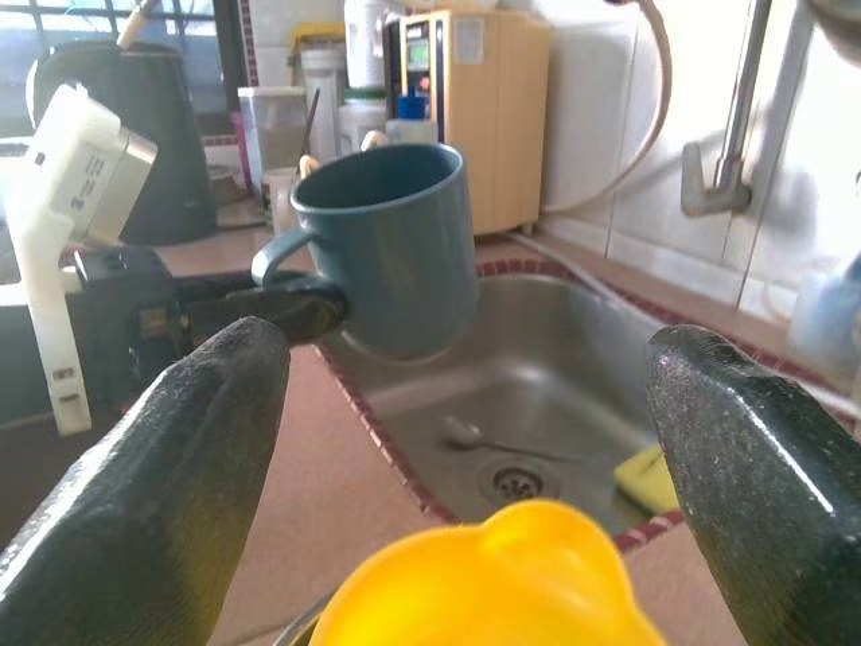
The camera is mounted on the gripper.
Input: Would the teal cup need a longer hook than the yellow sponge to pull it in to the camera?
Output: no
Input: Which way would you flick the yellow sponge, left or right from the camera's view, to shrink its gap to the teal cup?
Output: left
Input: If y increases upward from the bottom of the image, is the y of the yellow sponge minus the y of the teal cup negative or positive?
Output: negative
Input: Is the yellow sponge's pixel x-coordinate greater than half the image width?
Output: yes
Input: Compared with the yellow sponge, does the teal cup need the focus ring turned more toward minimum focus?
Output: yes
